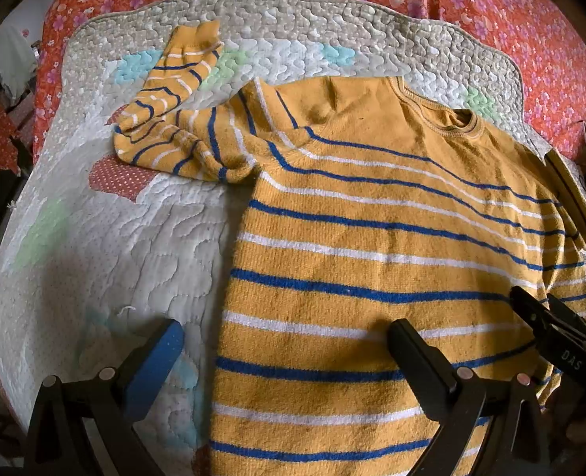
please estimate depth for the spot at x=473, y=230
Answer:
14 centimetres
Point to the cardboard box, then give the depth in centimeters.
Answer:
I don't see any cardboard box in this image.
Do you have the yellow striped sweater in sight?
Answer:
yep
